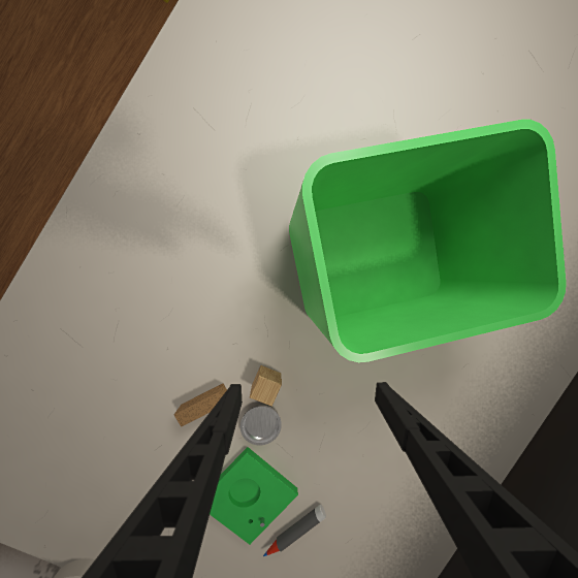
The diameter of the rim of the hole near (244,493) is 5 cm.
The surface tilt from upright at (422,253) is 90 degrees.
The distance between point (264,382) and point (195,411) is 10 cm.
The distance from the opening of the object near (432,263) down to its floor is 12 cm.
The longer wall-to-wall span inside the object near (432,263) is 20 cm.
